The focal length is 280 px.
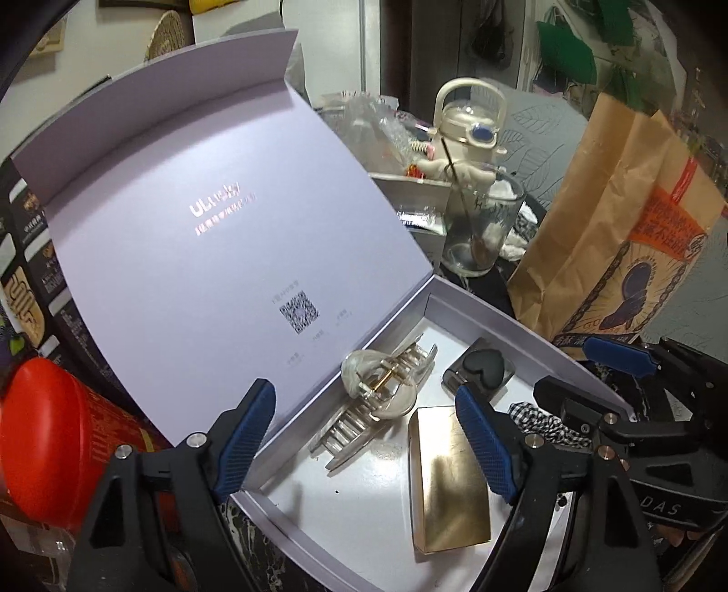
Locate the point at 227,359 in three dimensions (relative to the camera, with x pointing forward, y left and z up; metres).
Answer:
(0.140, 0.075, -0.028)

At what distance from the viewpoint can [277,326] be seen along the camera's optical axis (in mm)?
156

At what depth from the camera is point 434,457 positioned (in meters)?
0.152

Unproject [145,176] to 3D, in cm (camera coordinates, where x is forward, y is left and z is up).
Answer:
(12.2, 13.7, 8.4)

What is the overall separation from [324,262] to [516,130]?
2.024 feet

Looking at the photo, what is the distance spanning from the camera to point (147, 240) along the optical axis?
0.401ft

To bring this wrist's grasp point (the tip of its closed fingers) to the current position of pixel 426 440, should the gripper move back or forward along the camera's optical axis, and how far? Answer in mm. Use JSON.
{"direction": "forward", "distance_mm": 29}

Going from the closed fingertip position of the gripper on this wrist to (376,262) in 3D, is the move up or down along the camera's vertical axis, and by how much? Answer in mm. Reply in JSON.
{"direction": "up", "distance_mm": 67}

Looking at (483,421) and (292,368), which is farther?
(292,368)

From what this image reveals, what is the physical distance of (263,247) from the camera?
15.7 cm

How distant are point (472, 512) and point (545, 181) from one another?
561 millimetres

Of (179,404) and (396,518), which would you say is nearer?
(179,404)

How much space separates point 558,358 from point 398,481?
0.156 metres

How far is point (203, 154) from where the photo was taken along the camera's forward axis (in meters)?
0.142

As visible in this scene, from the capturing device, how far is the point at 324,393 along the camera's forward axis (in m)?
0.169

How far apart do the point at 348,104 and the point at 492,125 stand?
0.574 ft

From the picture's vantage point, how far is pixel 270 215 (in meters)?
0.161

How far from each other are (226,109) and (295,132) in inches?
2.33

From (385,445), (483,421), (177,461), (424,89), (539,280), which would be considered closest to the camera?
(177,461)

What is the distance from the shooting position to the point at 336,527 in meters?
0.154

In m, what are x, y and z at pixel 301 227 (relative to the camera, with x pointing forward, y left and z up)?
(0.170, 0.039, 0.051)

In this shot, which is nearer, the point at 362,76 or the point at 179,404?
the point at 179,404

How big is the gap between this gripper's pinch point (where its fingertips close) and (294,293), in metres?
0.068

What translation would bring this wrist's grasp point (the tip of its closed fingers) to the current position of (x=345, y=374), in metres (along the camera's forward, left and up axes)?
(0.040, 0.010, -0.006)

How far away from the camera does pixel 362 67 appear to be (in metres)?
0.569

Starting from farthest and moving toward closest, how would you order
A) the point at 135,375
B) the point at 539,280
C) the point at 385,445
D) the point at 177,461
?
the point at 539,280, the point at 385,445, the point at 135,375, the point at 177,461

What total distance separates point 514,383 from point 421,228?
164 mm
